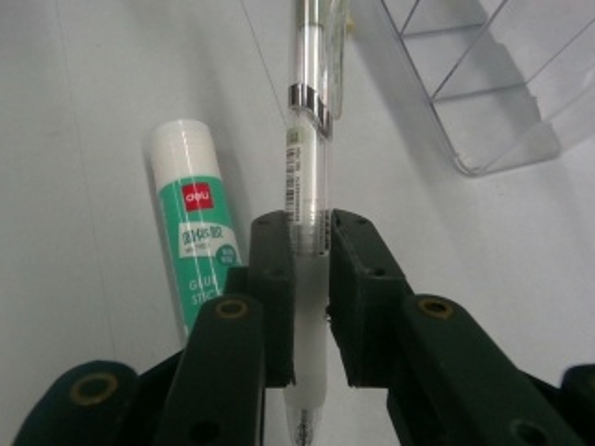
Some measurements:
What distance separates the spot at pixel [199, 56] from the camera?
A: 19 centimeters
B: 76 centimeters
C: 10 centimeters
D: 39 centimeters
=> A
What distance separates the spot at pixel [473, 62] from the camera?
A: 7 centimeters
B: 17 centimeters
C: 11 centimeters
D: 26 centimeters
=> B
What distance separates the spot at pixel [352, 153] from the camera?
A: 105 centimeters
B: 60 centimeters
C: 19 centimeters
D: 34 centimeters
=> C
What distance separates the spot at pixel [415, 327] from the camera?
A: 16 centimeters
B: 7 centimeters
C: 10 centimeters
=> B
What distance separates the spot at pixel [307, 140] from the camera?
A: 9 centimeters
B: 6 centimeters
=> A
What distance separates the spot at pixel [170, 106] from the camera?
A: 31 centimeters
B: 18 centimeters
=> B
